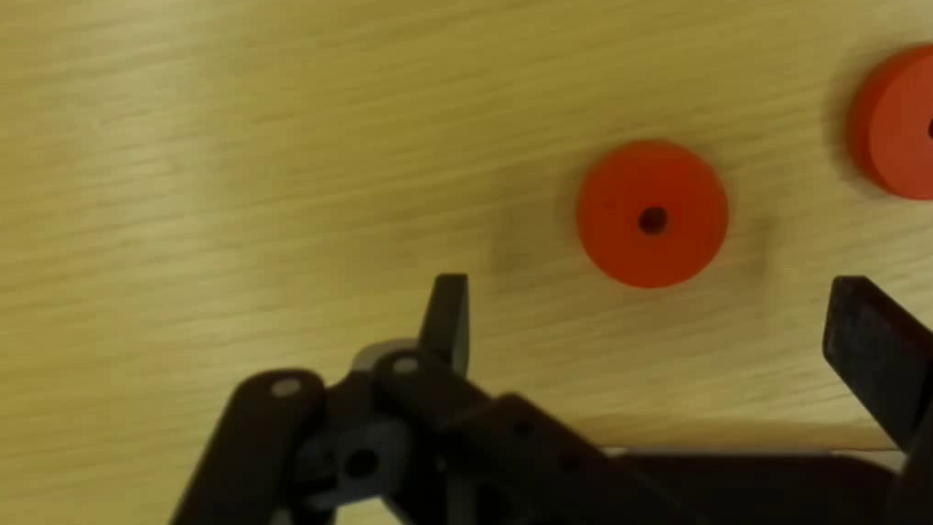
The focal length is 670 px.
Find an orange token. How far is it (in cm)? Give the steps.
Location: (652, 200)
Opposite edges: (576, 214), (727, 214)
Apparent size = 727 - 576 = 151 px
Physical size ≈ 3.6 cm
Distance from the camera = focal length * physical size / apparent size = 670 * 3.6 / 151 = 16.0 cm
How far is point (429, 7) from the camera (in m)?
0.156
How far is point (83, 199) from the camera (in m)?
0.170
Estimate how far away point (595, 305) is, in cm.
18.1
